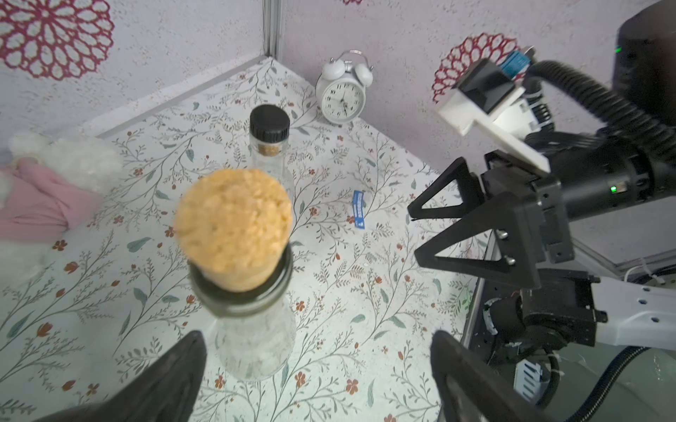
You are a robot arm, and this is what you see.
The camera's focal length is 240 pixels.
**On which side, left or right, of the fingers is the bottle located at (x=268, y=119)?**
left

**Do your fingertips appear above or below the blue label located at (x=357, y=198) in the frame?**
below

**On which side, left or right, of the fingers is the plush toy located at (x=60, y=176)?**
left

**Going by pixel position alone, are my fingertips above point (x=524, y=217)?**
no

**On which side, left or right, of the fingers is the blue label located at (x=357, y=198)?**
right

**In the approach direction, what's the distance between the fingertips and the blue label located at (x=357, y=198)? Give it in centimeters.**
36.6 centimeters

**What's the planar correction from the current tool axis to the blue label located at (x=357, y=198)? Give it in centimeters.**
7.1 centimeters to the right, then 10.8 centimeters down

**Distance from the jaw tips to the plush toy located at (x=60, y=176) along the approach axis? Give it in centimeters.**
21.2 centimeters

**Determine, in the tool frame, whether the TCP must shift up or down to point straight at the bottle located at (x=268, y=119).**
up

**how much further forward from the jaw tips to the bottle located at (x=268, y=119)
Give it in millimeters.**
115 millimeters

